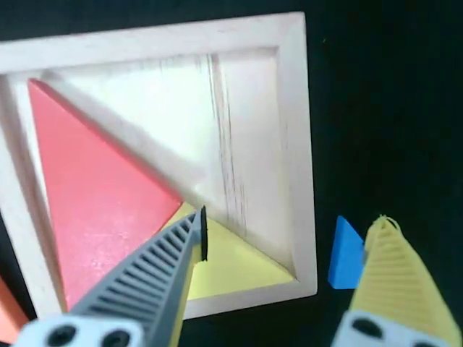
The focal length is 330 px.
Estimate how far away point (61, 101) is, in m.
0.119
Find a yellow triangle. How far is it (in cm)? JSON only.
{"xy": [235, 267], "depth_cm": 14.5}
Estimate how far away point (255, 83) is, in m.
0.126
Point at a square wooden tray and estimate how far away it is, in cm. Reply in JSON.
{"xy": [205, 97], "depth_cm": 12.6}
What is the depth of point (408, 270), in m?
0.093
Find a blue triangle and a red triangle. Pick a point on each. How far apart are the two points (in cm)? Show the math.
Blue triangle: pixel (346, 264), depth ≈ 14.7 cm
Red triangle: pixel (108, 204), depth ≈ 12.9 cm
Gap across the image ≈ 10.4 cm
Depth gap = 14.7 - 12.9 = 1.8 cm
Distance = sqrt(gap across the image^2 + depth gap^2) = sqrt(10.4^2 + 1.8^2) = 10.6 cm
